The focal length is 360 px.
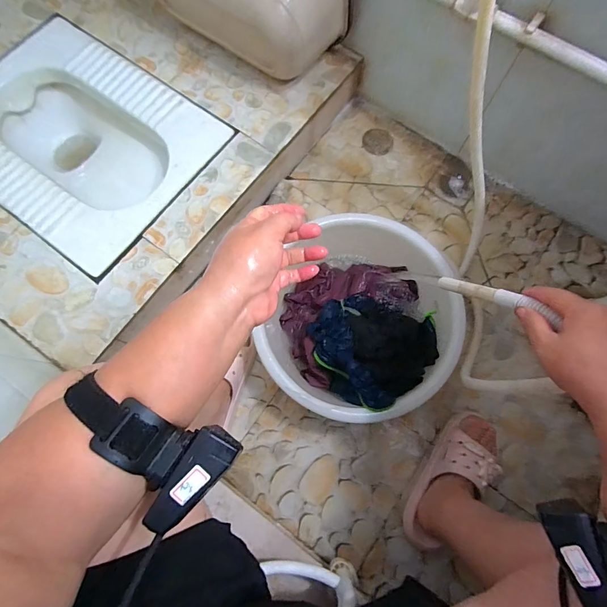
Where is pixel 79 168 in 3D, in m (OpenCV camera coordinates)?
(-0.544, -0.328, 0.880)

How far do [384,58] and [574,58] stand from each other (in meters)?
0.382

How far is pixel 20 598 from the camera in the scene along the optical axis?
0.188 metres

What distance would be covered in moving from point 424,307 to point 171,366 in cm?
58.1

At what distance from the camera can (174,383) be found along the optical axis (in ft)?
0.772

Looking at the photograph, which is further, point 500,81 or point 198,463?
point 500,81

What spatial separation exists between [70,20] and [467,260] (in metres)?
1.055

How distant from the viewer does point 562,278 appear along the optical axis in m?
0.797

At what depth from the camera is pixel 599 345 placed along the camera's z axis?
0.887 ft

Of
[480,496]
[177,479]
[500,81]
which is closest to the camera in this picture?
[177,479]

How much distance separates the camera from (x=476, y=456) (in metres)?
0.624

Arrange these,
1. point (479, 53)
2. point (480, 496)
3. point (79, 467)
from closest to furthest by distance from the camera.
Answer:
1. point (79, 467)
2. point (479, 53)
3. point (480, 496)

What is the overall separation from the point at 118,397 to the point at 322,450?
537 mm

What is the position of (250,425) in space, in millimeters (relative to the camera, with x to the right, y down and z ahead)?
(-102, 235, 696)

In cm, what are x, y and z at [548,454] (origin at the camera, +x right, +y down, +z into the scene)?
(45.9, 28.2, 67.6)

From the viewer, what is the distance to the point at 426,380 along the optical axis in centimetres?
61.0

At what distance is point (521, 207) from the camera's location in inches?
32.90

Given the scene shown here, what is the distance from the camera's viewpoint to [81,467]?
211mm

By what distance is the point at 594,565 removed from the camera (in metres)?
0.248

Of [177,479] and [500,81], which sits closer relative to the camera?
[177,479]

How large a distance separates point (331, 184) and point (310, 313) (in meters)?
0.332

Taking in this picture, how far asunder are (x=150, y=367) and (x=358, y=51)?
2.902 feet

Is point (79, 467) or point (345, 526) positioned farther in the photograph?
point (345, 526)
